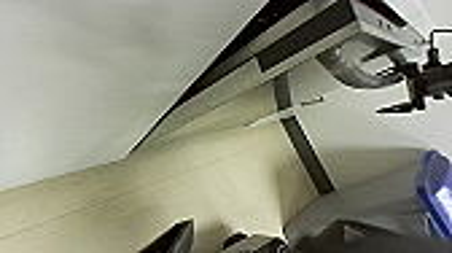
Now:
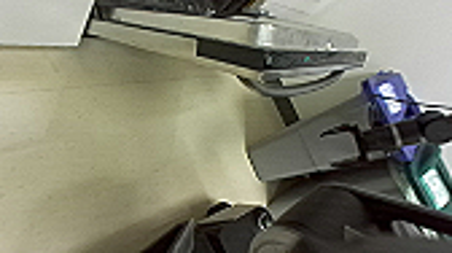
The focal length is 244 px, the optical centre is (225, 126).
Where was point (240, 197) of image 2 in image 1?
[258, 228]
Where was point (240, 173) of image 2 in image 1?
[257, 202]
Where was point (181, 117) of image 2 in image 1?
[198, 146]
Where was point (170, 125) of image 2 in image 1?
[188, 154]
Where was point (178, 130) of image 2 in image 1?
[196, 159]
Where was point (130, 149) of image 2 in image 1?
[150, 179]
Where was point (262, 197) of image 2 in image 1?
[280, 227]
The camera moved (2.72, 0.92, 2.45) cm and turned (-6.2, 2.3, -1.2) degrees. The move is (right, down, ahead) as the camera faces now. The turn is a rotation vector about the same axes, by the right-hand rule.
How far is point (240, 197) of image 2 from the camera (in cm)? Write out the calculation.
In image 1: (258, 228)
Lens distortion: small
Without the rotation = (258, 228) rotated by (6.2, -2.3, 1.2) degrees = (245, 198)
Disparity in x = 245 - 240 = 5 px, too small to triangulate
Estimated depth ≈ 115.7 cm
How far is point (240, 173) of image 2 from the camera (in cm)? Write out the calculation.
In image 1: (257, 202)
Lens distortion: small
Without the rotation = (257, 202) rotated by (6.2, -2.3, 1.2) degrees = (245, 174)
Disparity in x = 245 - 240 = 5 px, too small to triangulate
Estimated depth ≈ 121.7 cm
